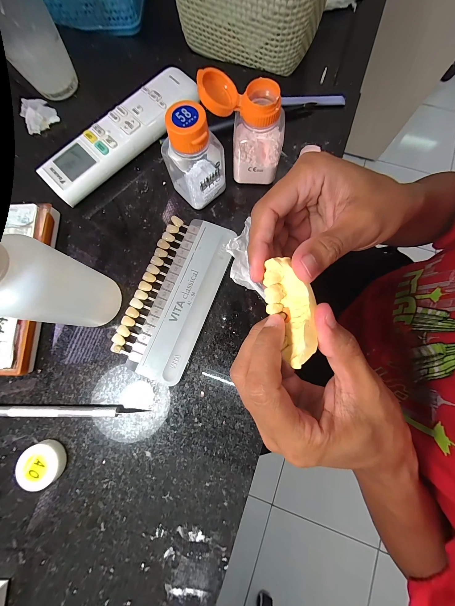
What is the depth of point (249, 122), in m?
0.168
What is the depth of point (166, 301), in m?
0.192
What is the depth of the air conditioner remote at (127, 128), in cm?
22.0
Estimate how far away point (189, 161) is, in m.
0.166
